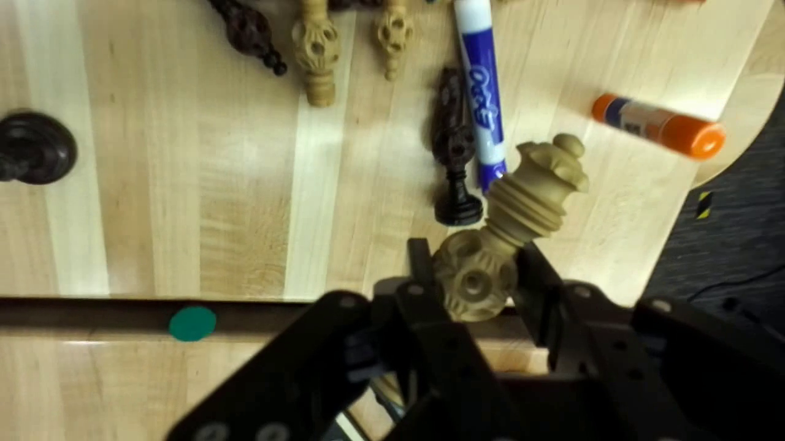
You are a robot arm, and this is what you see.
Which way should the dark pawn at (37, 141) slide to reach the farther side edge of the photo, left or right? right
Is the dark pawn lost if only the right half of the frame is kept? yes
